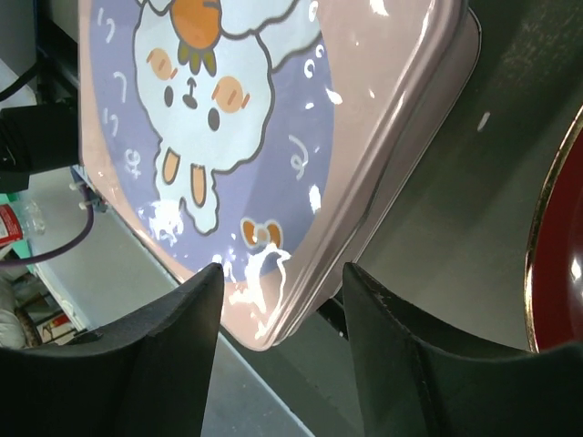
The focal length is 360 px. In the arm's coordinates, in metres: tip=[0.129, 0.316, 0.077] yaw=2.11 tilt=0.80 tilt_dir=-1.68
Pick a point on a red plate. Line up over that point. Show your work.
Red plate: at (553, 281)
Where the gripper would land: (286, 267)
Gap right in the picture ≈ 0.089 m
Gap up in the picture ≈ 0.005 m (as if seen from straight overhead; perspective puts the point's pixel below the landing spot)
Picture right, in the arm's axes = (cos(yaw), sin(yaw)) = (cos(2.11), sin(2.11)) = (-0.513, 0.858)
Picture up, in the arm's axes = (-sin(yaw), cos(yaw)) = (-0.858, -0.513)
Move = gap right × picture right + gap up × picture up = 0.089 × (-0.513, 0.858) + 0.005 × (-0.858, -0.513) = (-0.050, 0.074) m
Goal = tip + move = (0.129, 0.316) + (-0.050, 0.074) = (0.079, 0.390) m
Distance to move = √((-0.050)² + 0.074²) = 0.089 m
Already lined up (within 0.02 m)? 0.089 ≥ 0.02, so no
